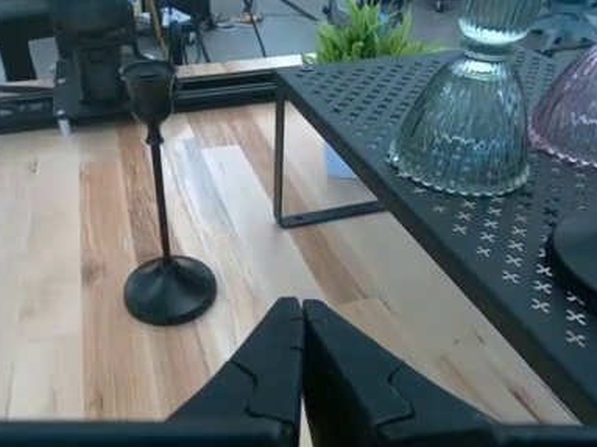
The depth of the point at (30, 106) is 58.6 cm.
Checking the point at (571, 229) against the point at (409, 245), the one with less depth is the point at (571, 229).
The distance between the camera and the point at (53, 14) comes out to 53.8 cm.
The point at (284, 17) sits 410.4 cm from the camera.
